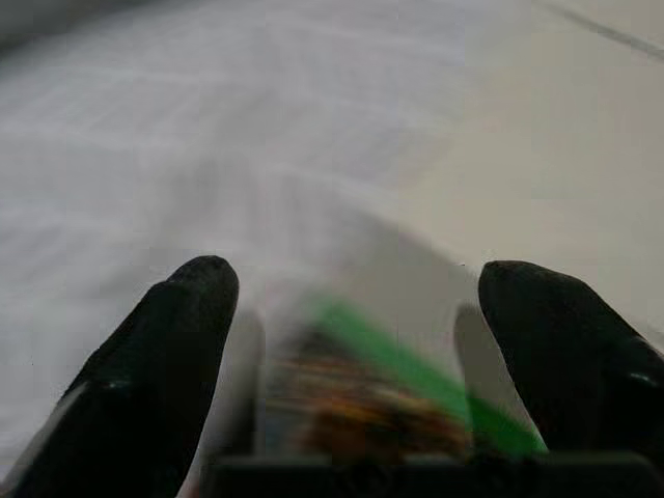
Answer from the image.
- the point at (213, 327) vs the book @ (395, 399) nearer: The point at (213, 327).
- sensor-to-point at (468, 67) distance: 167 mm.
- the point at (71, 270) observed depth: 148 mm.
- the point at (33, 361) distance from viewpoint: 138 mm.
